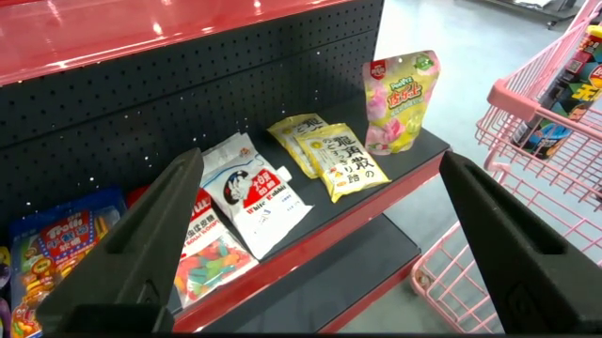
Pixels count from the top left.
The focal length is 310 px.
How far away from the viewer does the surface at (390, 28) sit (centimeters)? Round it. 246 cm
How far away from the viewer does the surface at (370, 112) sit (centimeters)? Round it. 59 cm
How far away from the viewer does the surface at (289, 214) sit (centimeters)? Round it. 53 cm
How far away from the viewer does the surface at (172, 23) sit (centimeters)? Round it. 19 cm
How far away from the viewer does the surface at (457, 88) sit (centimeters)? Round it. 181 cm
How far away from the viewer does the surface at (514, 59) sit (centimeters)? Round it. 207 cm
